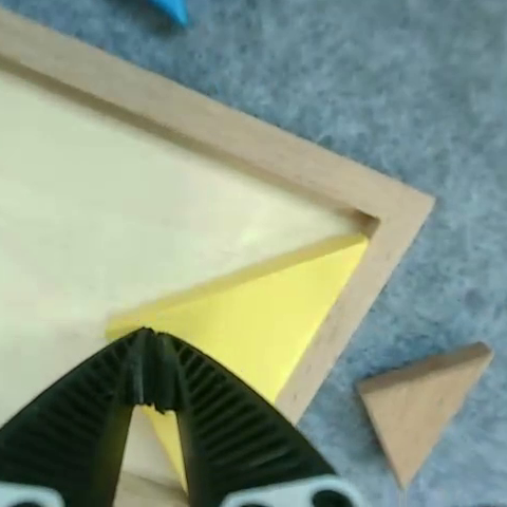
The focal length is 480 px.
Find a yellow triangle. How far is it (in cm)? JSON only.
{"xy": [254, 319], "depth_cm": 11.9}
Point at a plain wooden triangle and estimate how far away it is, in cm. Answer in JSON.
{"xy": [411, 401], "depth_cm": 12.6}
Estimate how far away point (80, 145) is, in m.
0.113
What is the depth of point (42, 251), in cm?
12.3
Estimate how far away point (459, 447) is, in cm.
14.2
